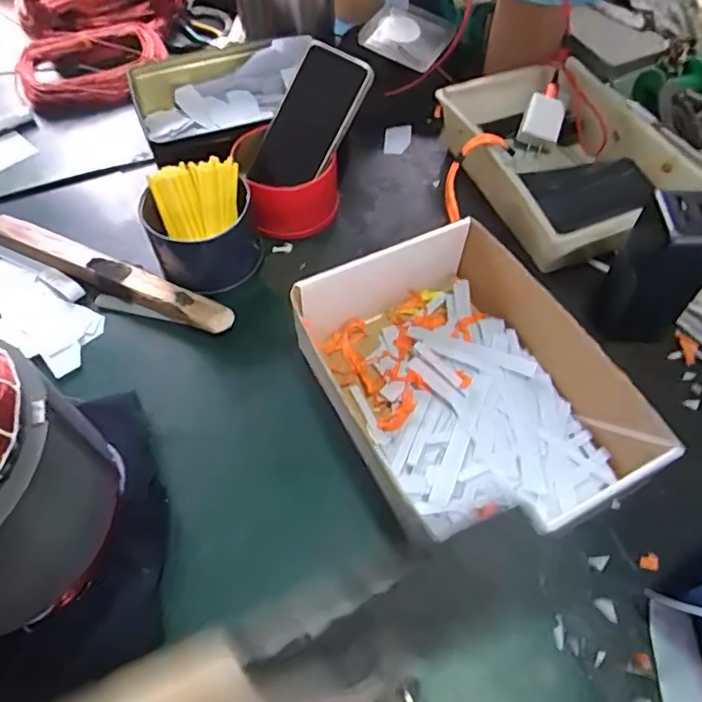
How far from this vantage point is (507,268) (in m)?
0.450

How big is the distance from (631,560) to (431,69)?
1.874ft

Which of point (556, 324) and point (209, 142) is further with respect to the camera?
point (209, 142)

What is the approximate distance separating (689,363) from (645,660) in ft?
0.820

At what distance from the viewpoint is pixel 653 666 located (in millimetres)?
357

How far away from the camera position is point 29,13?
0.758m

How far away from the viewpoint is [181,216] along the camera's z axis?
51.3cm

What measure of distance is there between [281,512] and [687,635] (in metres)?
0.291

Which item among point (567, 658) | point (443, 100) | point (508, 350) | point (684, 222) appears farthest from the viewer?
point (443, 100)

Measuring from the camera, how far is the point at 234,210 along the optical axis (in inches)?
20.56

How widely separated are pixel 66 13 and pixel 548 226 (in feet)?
2.369

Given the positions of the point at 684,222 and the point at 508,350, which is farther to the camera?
the point at 508,350

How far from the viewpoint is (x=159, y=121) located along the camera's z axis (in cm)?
63.4

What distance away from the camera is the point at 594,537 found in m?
0.399

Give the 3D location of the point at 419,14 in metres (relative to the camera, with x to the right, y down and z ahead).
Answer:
(0.090, -0.441, 0.719)

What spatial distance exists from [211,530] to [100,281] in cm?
25.7

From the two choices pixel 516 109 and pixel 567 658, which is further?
pixel 516 109

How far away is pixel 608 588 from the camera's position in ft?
1.256

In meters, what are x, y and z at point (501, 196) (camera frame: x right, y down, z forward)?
(0.152, -0.156, 0.555)

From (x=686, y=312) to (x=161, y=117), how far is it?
23.20 inches

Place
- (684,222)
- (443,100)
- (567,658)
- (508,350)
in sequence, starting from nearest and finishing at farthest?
(567,658) < (684,222) < (508,350) < (443,100)

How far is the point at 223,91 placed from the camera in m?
0.644

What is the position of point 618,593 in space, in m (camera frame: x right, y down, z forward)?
(0.186, 0.168, 0.381)
